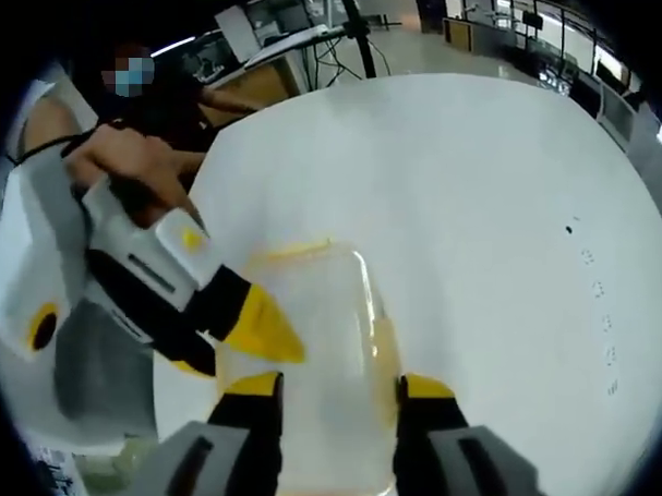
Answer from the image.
Which object has the greater depth, the point at <360, 170> or the point at <480, 217>? Tell me briefly.
Answer:
The point at <360, 170>.
Which one's nearer, the point at <360, 310> or the point at <312, 173>? Answer in a sentence.
Answer:
The point at <360, 310> is closer.
Estimate the camera's range to the point at <394, 289>. (Unit: cm) Tell me briefly.
Answer:
About 20.1 centimetres.
Camera distance of the point at <244, 85> (cm)? Tell me briefly.
Answer:
Looks like 132.4 centimetres.
Compute the norm of the vector from the point at <360, 310> to the point at <394, 289>. (Unit: cm) Answer in a sentence.
Answer:
It comes to 3.6 centimetres.
Are the camera and the point at <218, 241> more than 56 centimetres apart?
Answer:
No
